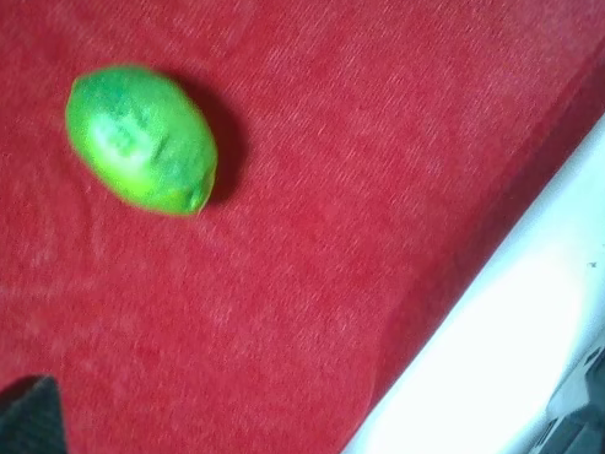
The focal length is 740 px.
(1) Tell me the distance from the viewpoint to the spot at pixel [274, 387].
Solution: 18.0 inches
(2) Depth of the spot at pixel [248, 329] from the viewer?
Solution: 17.8 inches
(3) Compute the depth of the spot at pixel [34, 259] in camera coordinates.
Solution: 17.0 inches
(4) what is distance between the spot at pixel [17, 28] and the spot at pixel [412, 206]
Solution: 10.1 inches
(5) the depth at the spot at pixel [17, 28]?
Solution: 17.4 inches
